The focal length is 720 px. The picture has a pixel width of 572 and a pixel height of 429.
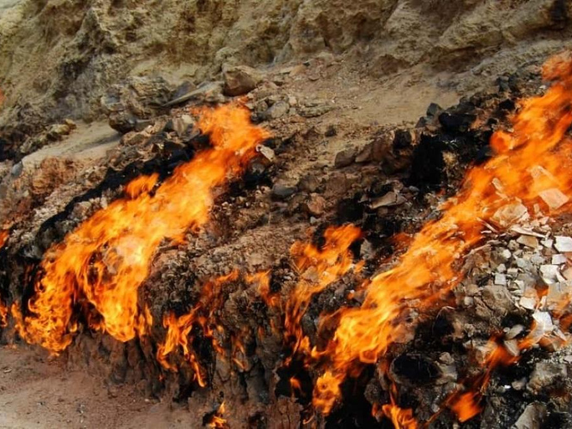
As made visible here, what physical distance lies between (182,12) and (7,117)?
500cm

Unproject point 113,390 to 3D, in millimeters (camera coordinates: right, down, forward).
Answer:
(-2097, 2143, 8770)

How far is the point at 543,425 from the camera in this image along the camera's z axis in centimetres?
543

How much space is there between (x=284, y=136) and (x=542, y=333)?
5.23m

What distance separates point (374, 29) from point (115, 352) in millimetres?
6691

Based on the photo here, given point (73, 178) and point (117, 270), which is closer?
point (117, 270)

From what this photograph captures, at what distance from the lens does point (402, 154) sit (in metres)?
8.36

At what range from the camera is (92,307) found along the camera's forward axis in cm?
938

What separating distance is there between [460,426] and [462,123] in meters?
3.80

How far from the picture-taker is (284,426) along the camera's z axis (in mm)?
7180

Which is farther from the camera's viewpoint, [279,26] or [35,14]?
[35,14]

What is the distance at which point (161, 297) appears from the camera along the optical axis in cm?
853

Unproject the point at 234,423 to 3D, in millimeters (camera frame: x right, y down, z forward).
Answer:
(-540, 2174, 7507)

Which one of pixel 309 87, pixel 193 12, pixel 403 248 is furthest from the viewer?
pixel 193 12

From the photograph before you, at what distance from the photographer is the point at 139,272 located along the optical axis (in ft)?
29.5

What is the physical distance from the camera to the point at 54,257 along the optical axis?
1003 centimetres

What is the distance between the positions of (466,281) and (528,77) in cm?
361

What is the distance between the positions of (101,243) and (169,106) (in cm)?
386

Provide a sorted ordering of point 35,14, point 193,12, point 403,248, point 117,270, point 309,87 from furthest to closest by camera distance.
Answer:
1. point 35,14
2. point 193,12
3. point 309,87
4. point 117,270
5. point 403,248

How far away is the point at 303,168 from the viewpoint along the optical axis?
9422 mm

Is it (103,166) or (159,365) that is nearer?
(159,365)

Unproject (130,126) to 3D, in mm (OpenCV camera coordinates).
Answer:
(-2757, -1549, 12769)

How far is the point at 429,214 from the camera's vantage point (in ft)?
24.7
